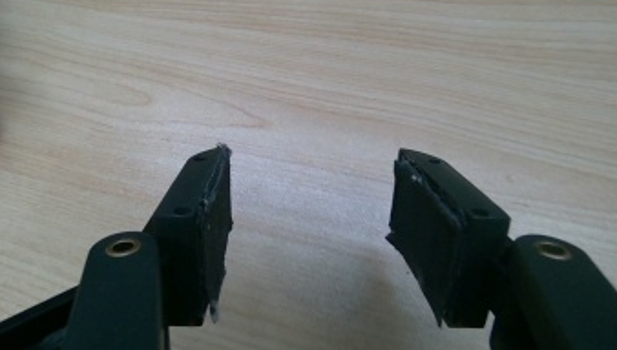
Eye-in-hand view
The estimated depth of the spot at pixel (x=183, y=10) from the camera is 182 mm.
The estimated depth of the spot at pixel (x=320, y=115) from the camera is 149 mm.
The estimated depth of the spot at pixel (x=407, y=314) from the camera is 113 mm.
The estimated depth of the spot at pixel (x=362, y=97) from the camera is 153 mm.
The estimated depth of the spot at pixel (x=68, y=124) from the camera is 149 mm.
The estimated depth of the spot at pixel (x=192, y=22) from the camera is 177 mm.
